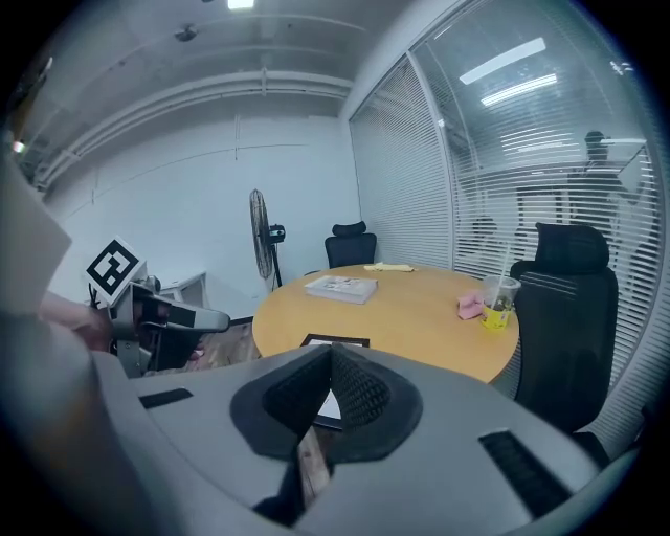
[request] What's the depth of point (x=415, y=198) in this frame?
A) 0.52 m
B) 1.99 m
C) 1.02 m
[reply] C
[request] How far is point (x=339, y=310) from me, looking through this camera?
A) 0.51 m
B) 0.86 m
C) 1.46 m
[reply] A
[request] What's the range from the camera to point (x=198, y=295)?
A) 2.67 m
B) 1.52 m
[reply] B
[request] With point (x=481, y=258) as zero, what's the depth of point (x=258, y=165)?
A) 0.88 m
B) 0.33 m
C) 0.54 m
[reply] A
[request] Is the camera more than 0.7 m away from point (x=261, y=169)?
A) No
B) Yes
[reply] B
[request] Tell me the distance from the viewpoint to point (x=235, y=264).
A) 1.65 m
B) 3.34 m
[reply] A
